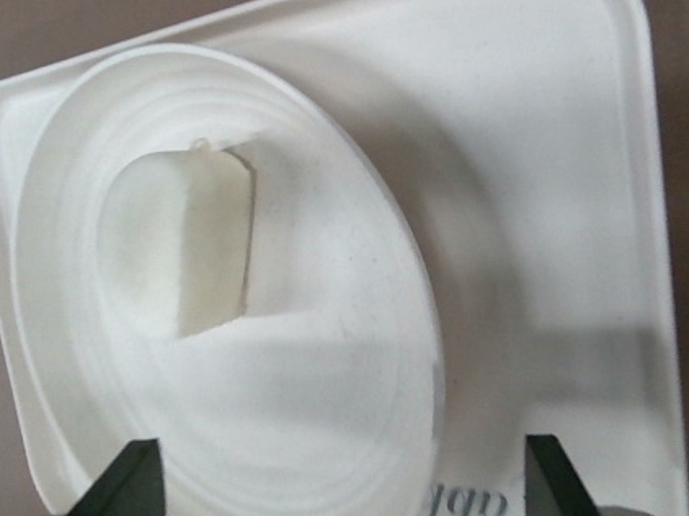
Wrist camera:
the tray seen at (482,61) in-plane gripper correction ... Right 3.9 centimetres, up 10.3 centimetres
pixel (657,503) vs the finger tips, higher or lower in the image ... Lower
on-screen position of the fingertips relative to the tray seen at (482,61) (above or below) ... Below
